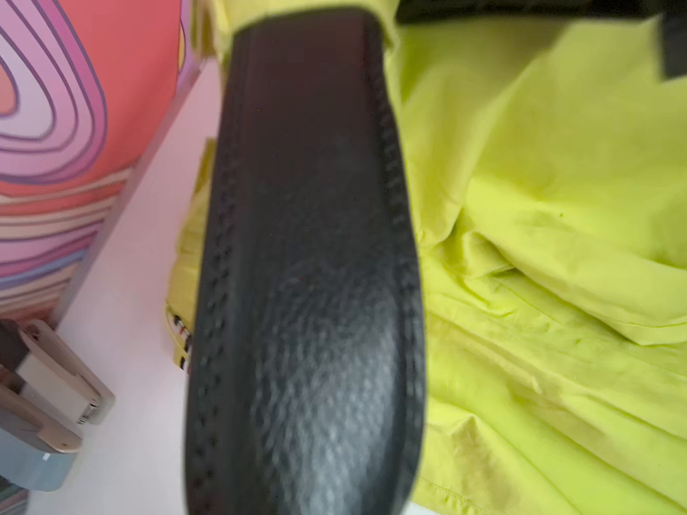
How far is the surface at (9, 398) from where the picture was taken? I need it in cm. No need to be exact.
32 centimeters from the camera.

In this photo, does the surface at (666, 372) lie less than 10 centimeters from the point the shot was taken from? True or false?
false

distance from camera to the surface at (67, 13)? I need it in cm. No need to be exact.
I'd say 31 centimeters.

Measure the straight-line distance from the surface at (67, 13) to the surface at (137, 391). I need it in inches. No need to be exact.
Straight line: 15 inches.

